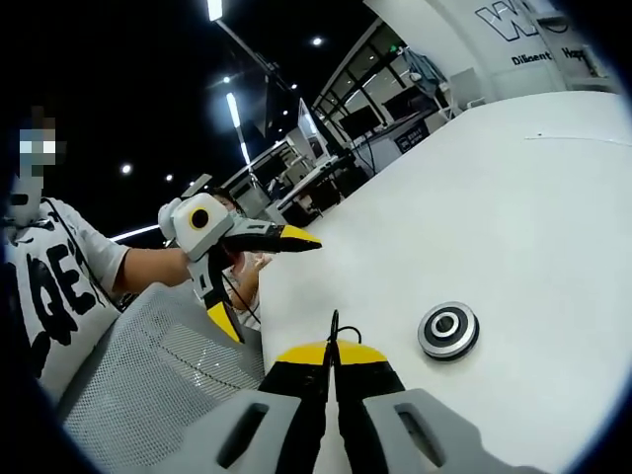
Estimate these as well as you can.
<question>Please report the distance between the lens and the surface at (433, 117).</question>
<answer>177.6cm.</answer>
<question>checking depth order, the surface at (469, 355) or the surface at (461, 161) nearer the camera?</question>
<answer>The surface at (469, 355).</answer>
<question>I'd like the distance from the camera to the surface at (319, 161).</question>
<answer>80.5cm.</answer>
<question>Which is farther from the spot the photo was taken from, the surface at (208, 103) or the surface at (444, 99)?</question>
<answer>The surface at (208, 103).</answer>
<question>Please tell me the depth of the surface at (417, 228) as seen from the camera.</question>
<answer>26.2cm.</answer>
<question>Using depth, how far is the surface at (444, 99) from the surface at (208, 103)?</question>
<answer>326.9cm.</answer>
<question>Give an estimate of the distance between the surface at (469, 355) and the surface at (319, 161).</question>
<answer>82.3cm.</answer>
